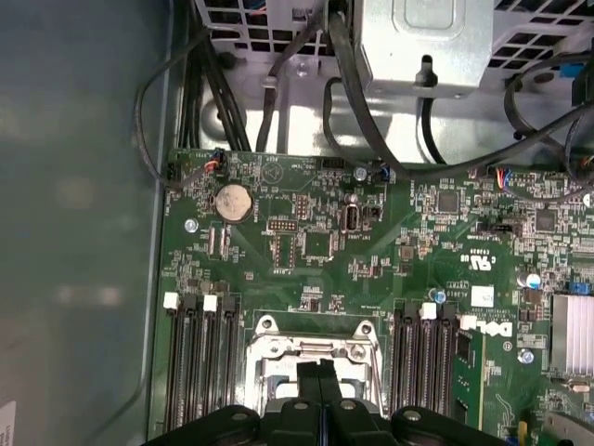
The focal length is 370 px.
<question>Out of the spot at (472, 70) and the spot at (353, 277), which one is the farther away?</question>
<answer>the spot at (353, 277)</answer>
<question>How far back from the lens is the spot at (291, 93)?</question>
<answer>approx. 9.0 inches</answer>
<question>How far does the camera sit from the spot at (269, 268)?</question>
<answer>approx. 8.2 inches</answer>
<question>depth of the spot at (153, 60)</question>
<answer>approx. 7.4 inches</answer>
<question>For this image, determine the depth of the spot at (255, 18).</question>
<answer>approx. 7.4 inches</answer>
<question>Where along the depth axis is the spot at (174, 49), counting from the camera?</question>
<answer>approx. 8.3 inches</answer>
<question>I'd like to know the distance between the spot at (353, 277) and the spot at (174, 49).</question>
<answer>approx. 6.5 inches</answer>
